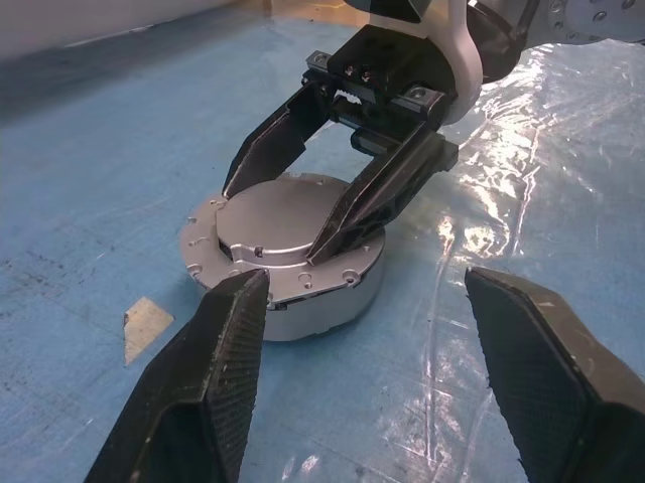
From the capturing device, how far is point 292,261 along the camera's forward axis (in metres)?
0.16

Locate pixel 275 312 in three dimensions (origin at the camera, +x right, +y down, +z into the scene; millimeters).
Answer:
(-18, 25, 153)

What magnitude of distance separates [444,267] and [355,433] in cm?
10.6

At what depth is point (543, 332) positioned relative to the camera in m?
0.07

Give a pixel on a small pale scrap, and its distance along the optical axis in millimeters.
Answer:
(142, 326), 189 millimeters

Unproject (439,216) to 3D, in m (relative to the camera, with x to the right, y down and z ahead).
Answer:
(0.075, -0.020, 0.256)

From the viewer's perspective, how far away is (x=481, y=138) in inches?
13.19

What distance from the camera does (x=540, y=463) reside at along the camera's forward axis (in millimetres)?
71

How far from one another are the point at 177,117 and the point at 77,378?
0.27 m

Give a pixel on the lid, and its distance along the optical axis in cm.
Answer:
[273, 215], 17.3 cm

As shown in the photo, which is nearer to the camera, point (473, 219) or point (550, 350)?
point (550, 350)

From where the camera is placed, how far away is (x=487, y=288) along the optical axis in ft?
0.31

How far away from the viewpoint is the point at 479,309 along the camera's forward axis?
100 millimetres

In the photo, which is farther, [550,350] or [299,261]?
[299,261]

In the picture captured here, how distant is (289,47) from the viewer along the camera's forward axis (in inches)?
21.51

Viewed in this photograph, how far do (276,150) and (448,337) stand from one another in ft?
0.40

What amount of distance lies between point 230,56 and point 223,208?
0.41 metres

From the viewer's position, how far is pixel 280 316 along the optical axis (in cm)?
15.6

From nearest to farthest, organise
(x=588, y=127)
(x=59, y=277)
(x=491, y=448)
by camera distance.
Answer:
1. (x=491, y=448)
2. (x=59, y=277)
3. (x=588, y=127)
